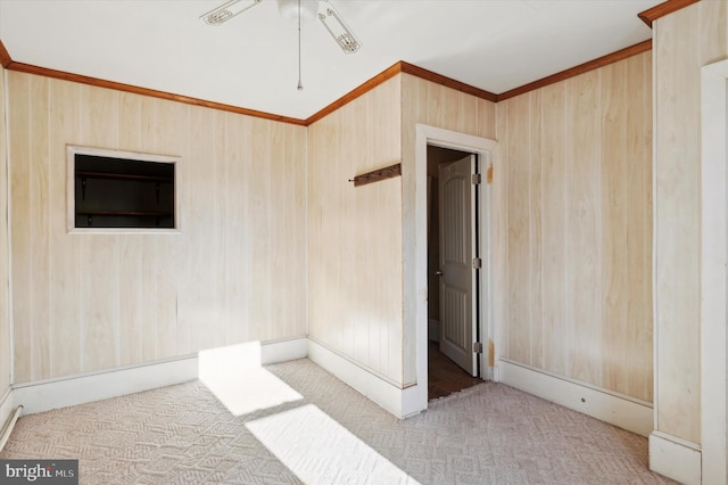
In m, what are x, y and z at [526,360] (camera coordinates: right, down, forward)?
(1.43, 1.04, 3.20)

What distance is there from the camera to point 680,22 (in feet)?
6.59

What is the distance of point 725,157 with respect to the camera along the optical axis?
6.07ft

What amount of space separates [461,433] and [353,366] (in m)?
1.13

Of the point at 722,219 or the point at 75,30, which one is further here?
the point at 75,30

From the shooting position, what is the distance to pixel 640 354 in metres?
2.48

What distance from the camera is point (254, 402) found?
3012 mm

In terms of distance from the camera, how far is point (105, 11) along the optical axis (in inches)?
83.7

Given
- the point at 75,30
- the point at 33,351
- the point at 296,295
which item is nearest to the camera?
the point at 75,30

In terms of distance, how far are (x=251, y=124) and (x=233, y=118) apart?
190 mm

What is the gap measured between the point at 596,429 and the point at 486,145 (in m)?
2.39

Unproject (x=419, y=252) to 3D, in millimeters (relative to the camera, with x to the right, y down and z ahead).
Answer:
(435, 76, 2857)

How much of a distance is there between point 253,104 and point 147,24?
4.58 ft

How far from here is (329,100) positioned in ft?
11.6

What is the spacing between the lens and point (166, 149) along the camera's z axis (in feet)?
11.1

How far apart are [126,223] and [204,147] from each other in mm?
2186

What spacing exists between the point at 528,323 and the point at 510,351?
0.33m

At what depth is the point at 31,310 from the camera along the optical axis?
2834 millimetres

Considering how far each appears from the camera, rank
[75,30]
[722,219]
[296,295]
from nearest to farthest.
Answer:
[722,219], [75,30], [296,295]

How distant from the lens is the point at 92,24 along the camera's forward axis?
225 centimetres

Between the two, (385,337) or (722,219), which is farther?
(385,337)

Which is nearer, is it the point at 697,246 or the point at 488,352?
the point at 697,246

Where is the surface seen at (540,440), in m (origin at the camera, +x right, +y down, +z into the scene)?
(1.18, 1.32, 2.42)
